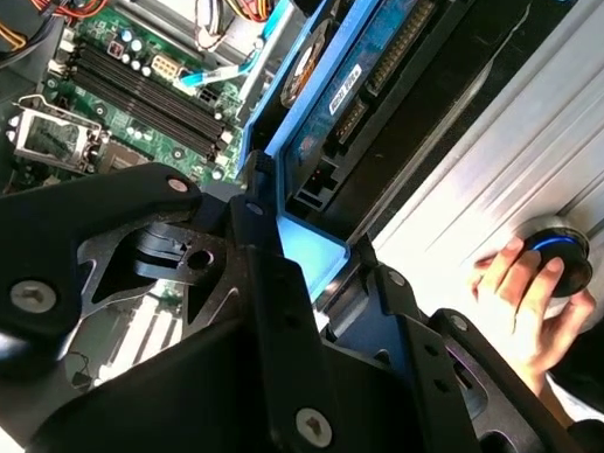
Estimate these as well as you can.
- If I'm looking through this camera, how far away is the spot at (472, 437), in mm?
- Depth: 80 millimeters.
- How much more remote from the camera is the spot at (132, 353) than the spot at (50, 232), in mm?
- Something like 345 millimeters.
- What distance is there between the spot at (394, 143) and the spot at (472, 437), in mm?
- Estimated: 77 millimeters.
